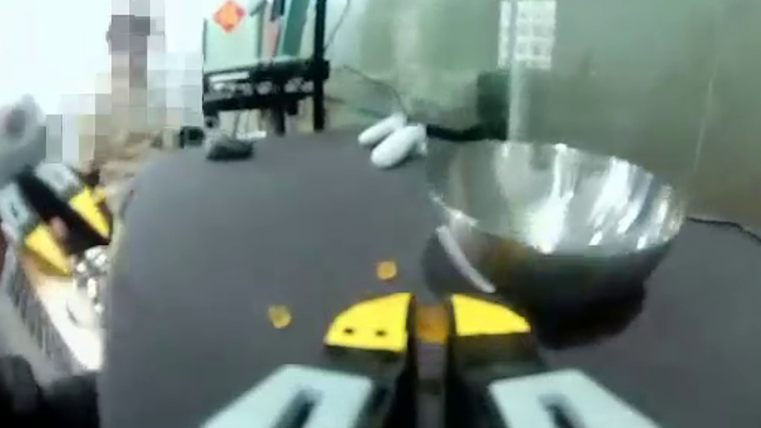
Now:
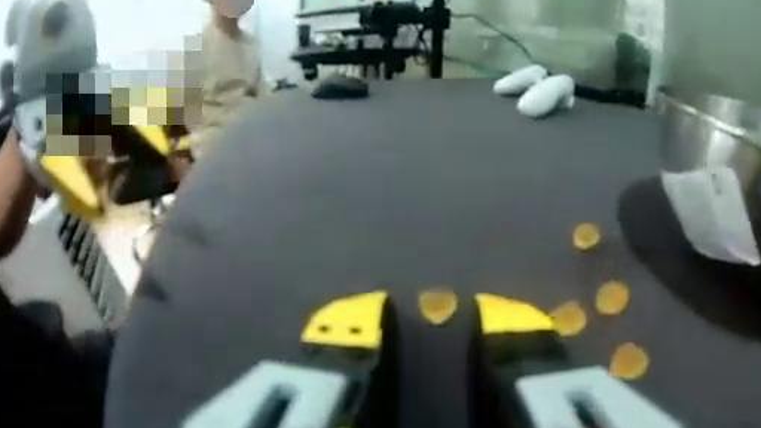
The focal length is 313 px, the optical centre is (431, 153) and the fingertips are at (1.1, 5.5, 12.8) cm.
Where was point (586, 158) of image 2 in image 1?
[416, 204]
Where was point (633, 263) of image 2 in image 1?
[425, 290]
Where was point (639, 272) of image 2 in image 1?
[425, 296]
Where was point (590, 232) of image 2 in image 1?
[390, 267]
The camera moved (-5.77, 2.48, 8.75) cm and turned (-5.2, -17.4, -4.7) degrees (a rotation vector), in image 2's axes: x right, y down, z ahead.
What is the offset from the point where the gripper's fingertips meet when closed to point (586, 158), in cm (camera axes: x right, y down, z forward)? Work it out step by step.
Same point in image 1: (416, 204)
Lens distortion: too large to triangulate
Depth: about 27.5 cm
Right of the camera: about 14.9 cm
Down from the camera: about 0.5 cm
From the fingertips = (right, down, depth) - fingertips = (14.9, 0.5, 27.5) - (1.1, 5.5, 12.8) = (13.8, -5.0, 14.7) cm
Between the fingers? no
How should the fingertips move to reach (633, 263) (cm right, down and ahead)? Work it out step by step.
Same point in image 1: (425, 290)
Lens distortion: too large to triangulate
Depth: about 14.0 cm
Right of the camera: about 11.3 cm
Down from the camera: about 6.2 cm
From the fingertips = (right, down, depth) - fingertips = (11.3, 6.2, 14.0) - (1.1, 5.5, 12.8) = (10.2, 0.7, 1.2) cm
Between the fingers? no
